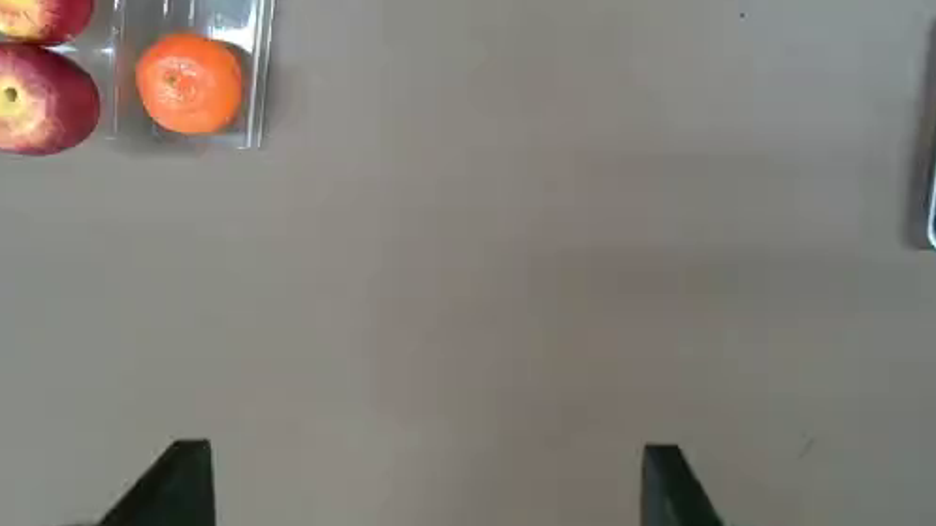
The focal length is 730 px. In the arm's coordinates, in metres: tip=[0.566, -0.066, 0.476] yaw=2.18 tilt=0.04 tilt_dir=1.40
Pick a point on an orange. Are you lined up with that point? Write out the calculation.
Orange: pixel (189, 83)
Going straight down, the gripper lands at: (455, 191)
Offset right in the image ≈ -0.189 m
Offset up in the image ≈ 0.092 m
Image right, in the arm's axes = (cos(yaw), sin(yaw)) = (cos(2.18), sin(2.18)) = (-0.572, 0.820)
Image up, in the arm's axes = (-sin(yaw), cos(yaw)) = (-0.820, -0.572)
Move = offset right × image right + offset up × image up = -0.189 × (-0.572, 0.820) + 0.092 × (-0.820, -0.572) = (0.033, -0.208) m
Target = tip + move = (0.566, -0.066) + (0.033, -0.208) = (0.599, -0.274) m
Distance to move = √(0.033² + (-0.208)²) = 0.211 m
Lined up (within 0.02 m)? 0.211 ≥ 0.02, so no
